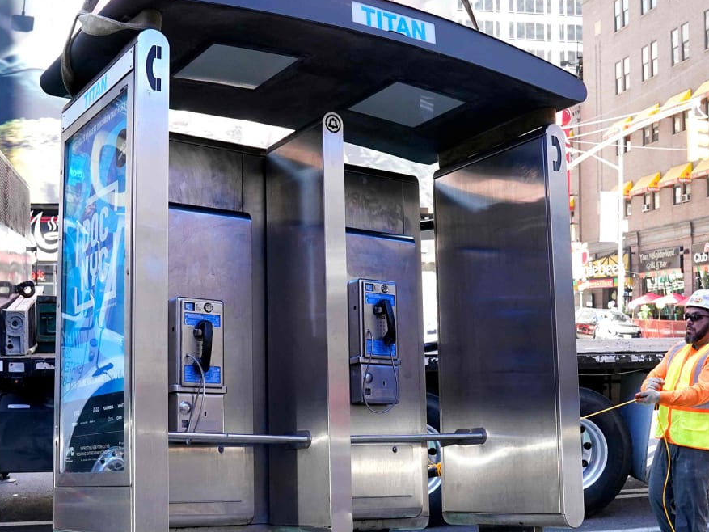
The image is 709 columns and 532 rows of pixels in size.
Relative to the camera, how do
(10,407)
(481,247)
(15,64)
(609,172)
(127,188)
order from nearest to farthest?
(127,188), (481,247), (10,407), (15,64), (609,172)

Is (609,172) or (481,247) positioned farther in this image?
(609,172)

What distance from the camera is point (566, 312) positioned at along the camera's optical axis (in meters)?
4.80

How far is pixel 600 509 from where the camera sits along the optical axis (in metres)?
8.36

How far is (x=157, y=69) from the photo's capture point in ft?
11.6

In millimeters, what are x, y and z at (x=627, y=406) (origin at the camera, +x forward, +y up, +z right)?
(8207, -1136, 2193)

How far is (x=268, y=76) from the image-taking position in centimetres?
452

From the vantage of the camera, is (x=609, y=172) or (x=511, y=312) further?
(x=609, y=172)

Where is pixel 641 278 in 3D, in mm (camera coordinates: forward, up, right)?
(48534, -628, 13517)

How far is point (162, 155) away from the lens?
3511 mm

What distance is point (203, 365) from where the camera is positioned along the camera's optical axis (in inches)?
172

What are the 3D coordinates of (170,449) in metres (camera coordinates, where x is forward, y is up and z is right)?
(4.50, -0.85, -0.85)

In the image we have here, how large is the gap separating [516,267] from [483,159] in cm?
60

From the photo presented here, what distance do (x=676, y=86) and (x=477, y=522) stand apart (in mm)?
42521

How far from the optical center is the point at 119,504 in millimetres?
3467

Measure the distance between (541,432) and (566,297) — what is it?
2.19ft

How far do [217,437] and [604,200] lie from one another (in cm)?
2775

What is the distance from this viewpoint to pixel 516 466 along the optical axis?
198 inches

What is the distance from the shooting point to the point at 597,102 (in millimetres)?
54358

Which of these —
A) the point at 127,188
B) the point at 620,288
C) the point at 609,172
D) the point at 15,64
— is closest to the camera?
the point at 127,188

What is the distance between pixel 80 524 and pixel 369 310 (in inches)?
79.1

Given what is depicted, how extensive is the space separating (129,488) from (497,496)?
2.33 meters

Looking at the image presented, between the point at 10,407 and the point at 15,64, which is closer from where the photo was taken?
the point at 10,407
